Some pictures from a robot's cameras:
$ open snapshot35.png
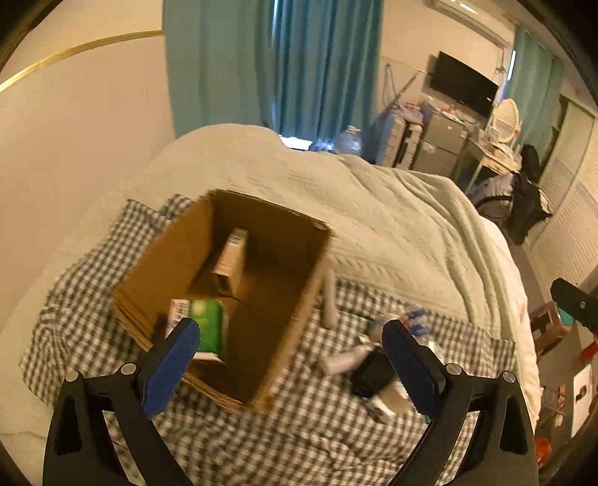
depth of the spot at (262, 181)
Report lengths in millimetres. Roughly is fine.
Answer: around 599 millimeters
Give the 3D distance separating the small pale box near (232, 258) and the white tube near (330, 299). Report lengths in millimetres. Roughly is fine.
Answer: around 193 millimeters
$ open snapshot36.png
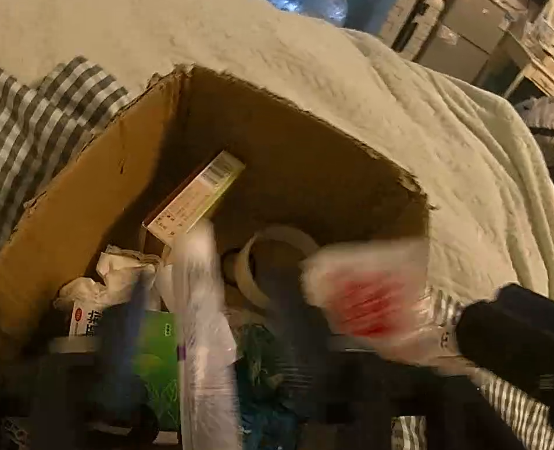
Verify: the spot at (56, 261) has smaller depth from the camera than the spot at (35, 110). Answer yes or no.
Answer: yes
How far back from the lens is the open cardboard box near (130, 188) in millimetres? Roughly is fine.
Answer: around 268 millimeters
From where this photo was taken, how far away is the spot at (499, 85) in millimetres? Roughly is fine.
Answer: around 1851 millimeters
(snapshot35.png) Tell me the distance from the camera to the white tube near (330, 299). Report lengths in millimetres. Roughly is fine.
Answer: around 416 millimeters
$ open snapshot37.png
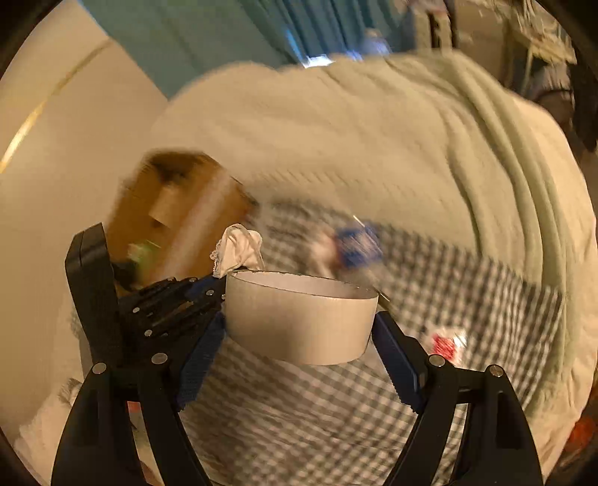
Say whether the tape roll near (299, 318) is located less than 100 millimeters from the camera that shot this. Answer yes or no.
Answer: yes
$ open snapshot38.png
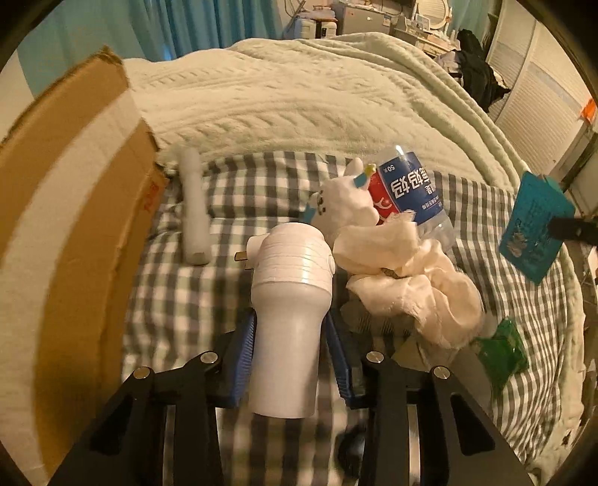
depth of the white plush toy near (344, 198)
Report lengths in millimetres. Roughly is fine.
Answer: around 138 millimeters
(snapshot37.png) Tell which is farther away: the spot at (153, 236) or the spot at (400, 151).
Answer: the spot at (153, 236)
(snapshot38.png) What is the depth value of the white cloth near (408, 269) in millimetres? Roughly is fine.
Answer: around 106 millimeters
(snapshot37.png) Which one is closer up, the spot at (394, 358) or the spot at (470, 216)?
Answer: the spot at (394, 358)
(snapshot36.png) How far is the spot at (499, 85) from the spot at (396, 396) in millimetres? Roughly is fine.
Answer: around 2444 millimeters
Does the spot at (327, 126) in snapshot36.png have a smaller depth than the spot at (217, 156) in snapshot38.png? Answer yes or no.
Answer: no
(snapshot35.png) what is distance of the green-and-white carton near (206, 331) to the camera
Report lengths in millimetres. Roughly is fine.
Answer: around 288 millimeters
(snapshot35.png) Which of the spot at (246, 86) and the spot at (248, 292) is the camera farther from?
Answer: the spot at (246, 86)
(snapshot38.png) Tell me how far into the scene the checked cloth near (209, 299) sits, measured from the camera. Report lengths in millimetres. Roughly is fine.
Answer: around 153 millimeters
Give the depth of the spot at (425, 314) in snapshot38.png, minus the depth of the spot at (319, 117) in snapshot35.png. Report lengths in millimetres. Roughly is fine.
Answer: -1894 millimeters
